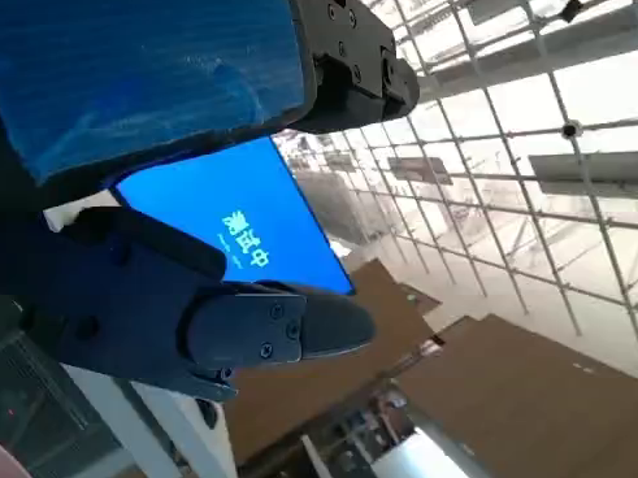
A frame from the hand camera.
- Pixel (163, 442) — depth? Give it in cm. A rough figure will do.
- The camera is 90 cm from pixel (163, 442).
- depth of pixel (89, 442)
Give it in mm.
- Close to 1091 mm.
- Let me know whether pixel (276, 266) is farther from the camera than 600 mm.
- Yes.
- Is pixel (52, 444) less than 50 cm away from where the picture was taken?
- No.
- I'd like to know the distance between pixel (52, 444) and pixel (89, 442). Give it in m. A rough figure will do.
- They're about 0.07 m apart.
